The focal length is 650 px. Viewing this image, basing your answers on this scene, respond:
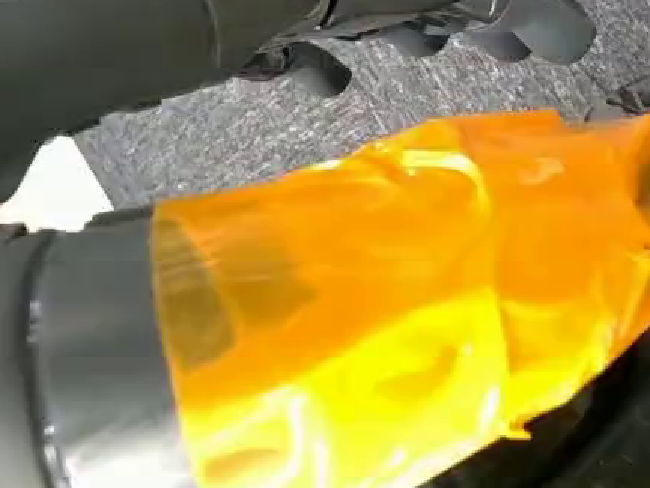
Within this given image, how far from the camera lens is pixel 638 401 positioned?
11.6cm

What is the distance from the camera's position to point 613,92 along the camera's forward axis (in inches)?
22.93

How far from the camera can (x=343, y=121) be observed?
0.81 meters

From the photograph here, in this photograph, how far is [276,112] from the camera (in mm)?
872

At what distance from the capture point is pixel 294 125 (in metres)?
0.86

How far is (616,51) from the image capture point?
566 millimetres

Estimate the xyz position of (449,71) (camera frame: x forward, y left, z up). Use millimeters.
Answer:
(691, -137, 190)

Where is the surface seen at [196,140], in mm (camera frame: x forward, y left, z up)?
(988, 185, 154)

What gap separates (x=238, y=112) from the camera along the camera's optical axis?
2.995ft

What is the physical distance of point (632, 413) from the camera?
11.4 cm

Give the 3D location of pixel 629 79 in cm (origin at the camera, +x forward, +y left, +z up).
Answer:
(56.8, -28.8, 15.6)

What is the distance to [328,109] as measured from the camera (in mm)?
816
